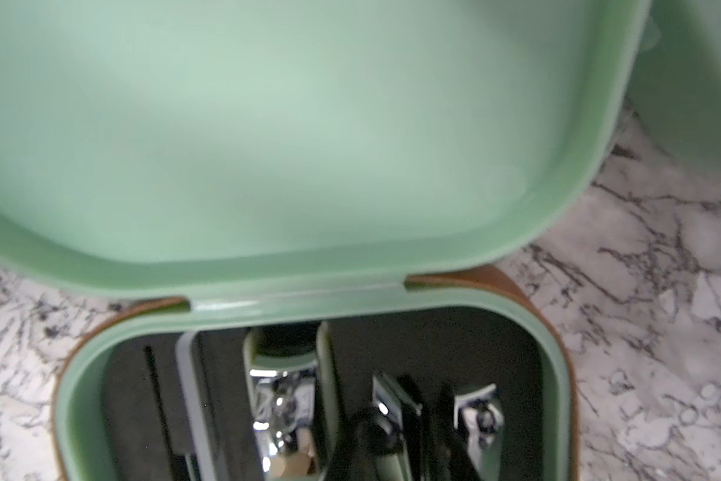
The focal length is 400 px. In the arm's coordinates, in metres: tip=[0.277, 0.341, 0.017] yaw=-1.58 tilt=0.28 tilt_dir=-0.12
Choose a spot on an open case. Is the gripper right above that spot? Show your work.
Open case: at (88, 426)
Spot straight below the gripper: (403, 423)
Gap right in the image ≈ -0.067 m
Gap up in the image ≈ 0.011 m
Image right, in the arm's axes = (cos(yaw), sin(yaw)) = (cos(-1.58), sin(-1.58)) = (-0.009, -1.000)
Image up, in the arm's axes = (-sin(yaw), cos(yaw)) = (1.000, -0.009)
Move = gap right × image right + gap up × image up = -0.067 × (-0.009, -1.000) + 0.011 × (1.000, -0.009) = (0.012, 0.067) m
Target = tip + move = (0.277, 0.341) + (0.012, 0.067) = (0.289, 0.408) m
Length of the move = √(0.012² + 0.067²) = 0.068 m
Lined up (within 0.02 m)? 0.068 ≥ 0.02, so no
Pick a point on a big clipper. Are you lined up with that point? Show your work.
Big clipper: at (286, 426)
Spot straight below the gripper: (403, 423)
Gap right in the image ≈ -0.026 m
Gap up in the image ≈ 0.010 m
Image right, in the arm's axes = (cos(yaw), sin(yaw)) = (cos(-1.58), sin(-1.58)) = (-0.009, -1.000)
Image up, in the arm's axes = (-sin(yaw), cos(yaw)) = (1.000, -0.009)
Move = gap right × image right + gap up × image up = -0.026 × (-0.009, -1.000) + 0.010 × (1.000, -0.009) = (0.010, 0.026) m
Target = tip + move = (0.277, 0.341) + (0.010, 0.026) = (0.287, 0.367) m
Length of the move = √(0.010² + 0.026²) = 0.028 m
Lined up (within 0.02 m)? 0.028 ≥ 0.02, so no
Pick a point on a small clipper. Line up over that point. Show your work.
Small clipper: at (480, 426)
Spot straight below the gripper: (403, 423)
Gap right in the image ≈ 0.017 m
Gap up in the image ≈ 0.006 m
Image right, in the arm's axes = (cos(yaw), sin(yaw)) = (cos(-1.58), sin(-1.58)) = (-0.009, -1.000)
Image up, in the arm's axes = (-sin(yaw), cos(yaw)) = (1.000, -0.009)
Move = gap right × image right + gap up × image up = 0.017 × (-0.009, -1.000) + 0.006 × (1.000, -0.009) = (0.006, -0.017) m
Target = tip + move = (0.277, 0.341) + (0.006, -0.017) = (0.283, 0.324) m
Length of the move = √(0.006² + (-0.017)²) = 0.018 m
Lined up to begin with (within 0.02 m)? 0.018 < 0.02, so yes
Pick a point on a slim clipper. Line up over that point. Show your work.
Slim clipper: at (392, 400)
Spot straight below the gripper: (403, 423)
Gap right in the image ≈ -0.003 m
Gap up in the image ≈ 0.014 m
Image right, in the arm's axes = (cos(yaw), sin(yaw)) = (cos(-1.58), sin(-1.58)) = (-0.009, -1.000)
Image up, in the arm's axes = (-sin(yaw), cos(yaw)) = (1.000, -0.009)
Move = gap right × image right + gap up × image up = -0.003 × (-0.009, -1.000) + 0.014 × (1.000, -0.009) = (0.014, 0.003) m
Target = tip + move = (0.277, 0.341) + (0.014, 0.003) = (0.291, 0.344) m
Length of the move = √(0.014² + 0.003²) = 0.014 m
Lined up to begin with (within 0.02 m)? 0.014 < 0.02, so yes
